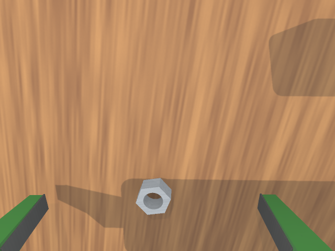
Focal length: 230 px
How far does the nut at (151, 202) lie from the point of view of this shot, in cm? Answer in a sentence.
Measured from the camera, the nut at (151, 202) is 12.2cm away.
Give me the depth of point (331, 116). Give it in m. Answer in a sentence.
In camera coordinates, point (331, 116) has a depth of 0.106m.
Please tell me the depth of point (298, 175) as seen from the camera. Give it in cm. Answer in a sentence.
The camera is separated from point (298, 175) by 11.6cm.
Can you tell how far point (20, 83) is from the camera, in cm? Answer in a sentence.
Looking through the camera, point (20, 83) is about 10.8cm away.
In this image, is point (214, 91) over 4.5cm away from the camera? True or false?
True.
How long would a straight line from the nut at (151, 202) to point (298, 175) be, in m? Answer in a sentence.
Point (298, 175) lies at a distance from the nut at (151, 202) of about 0.078m.
